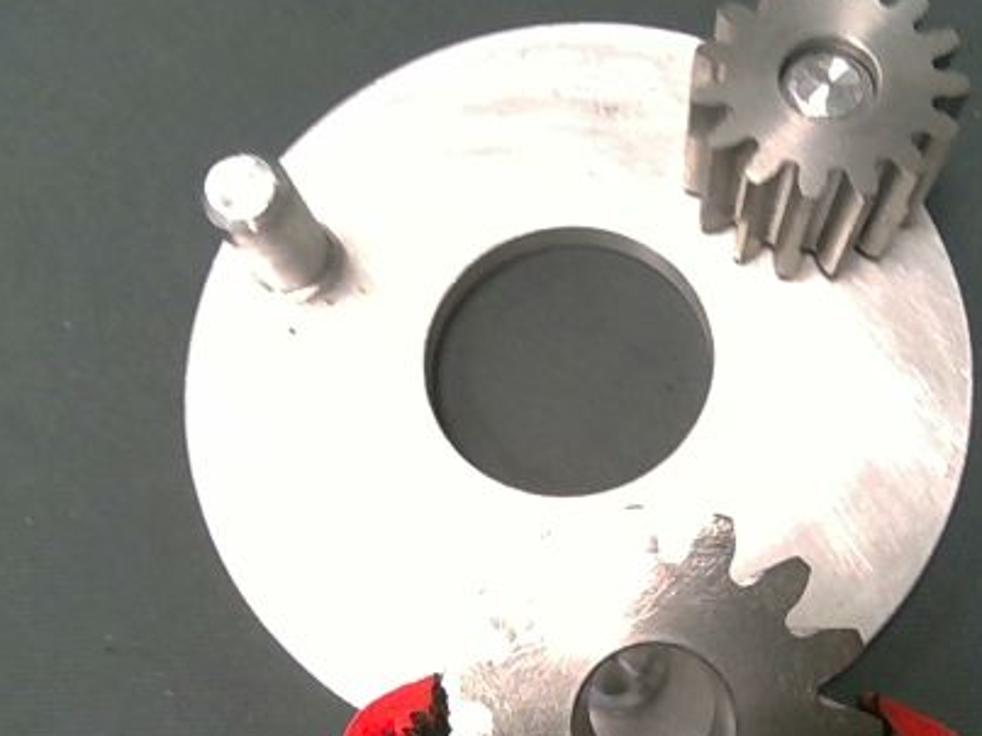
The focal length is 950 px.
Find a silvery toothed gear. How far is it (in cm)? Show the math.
Position in the image: (824, 101)
Opposite edges: (698, 56), (932, 181)
Apparent size = √((932 − 698)² + (181 − 56)²) = 265 px
Real size ≈ 4.0 cm
Distance = focal length × real size / apparent size = 950 × 4.0 / 265 = 14.3 cm
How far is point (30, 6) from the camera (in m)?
0.195
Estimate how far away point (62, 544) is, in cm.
16.8
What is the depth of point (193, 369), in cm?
16.6
